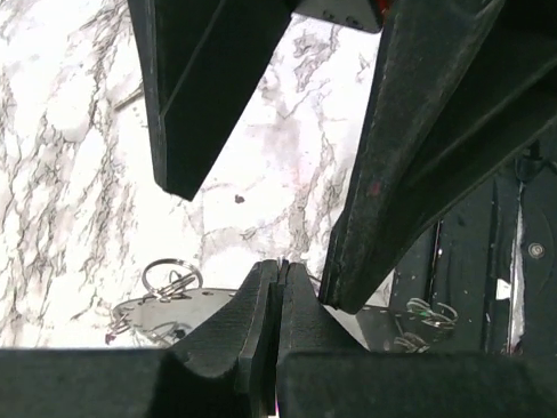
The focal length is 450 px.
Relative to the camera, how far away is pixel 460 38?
0.227ft

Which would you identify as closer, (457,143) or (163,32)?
(457,143)

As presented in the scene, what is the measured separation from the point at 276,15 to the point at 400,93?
9.0cm

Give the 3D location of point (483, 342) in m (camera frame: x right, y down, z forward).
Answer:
(0.155, 0.100, 0.327)

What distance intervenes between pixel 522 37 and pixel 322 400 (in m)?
0.097

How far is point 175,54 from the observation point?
13.0 cm

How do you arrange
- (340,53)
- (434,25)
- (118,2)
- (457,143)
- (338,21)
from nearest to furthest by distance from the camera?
(434,25) < (457,143) < (338,21) < (340,53) < (118,2)

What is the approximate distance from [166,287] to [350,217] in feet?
0.949

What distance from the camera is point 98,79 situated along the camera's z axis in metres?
0.458

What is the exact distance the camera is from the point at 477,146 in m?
0.109

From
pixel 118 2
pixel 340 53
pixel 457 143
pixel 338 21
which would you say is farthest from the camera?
pixel 118 2

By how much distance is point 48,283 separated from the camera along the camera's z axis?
0.381 meters

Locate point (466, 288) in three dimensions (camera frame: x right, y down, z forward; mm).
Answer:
(148, 63, 344)

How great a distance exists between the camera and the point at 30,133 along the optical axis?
0.442 metres

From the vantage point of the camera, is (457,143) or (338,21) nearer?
(457,143)

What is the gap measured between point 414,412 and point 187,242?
1.188 feet

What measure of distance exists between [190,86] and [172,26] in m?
0.018

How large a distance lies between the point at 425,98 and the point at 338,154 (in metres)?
0.323

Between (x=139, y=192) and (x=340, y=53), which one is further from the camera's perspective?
(x=340, y=53)

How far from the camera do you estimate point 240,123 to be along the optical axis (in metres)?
0.420

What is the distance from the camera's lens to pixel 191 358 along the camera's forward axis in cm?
7.3

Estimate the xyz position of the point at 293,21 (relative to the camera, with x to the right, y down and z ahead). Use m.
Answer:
(0.016, -0.193, 0.461)

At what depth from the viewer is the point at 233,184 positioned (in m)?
0.398
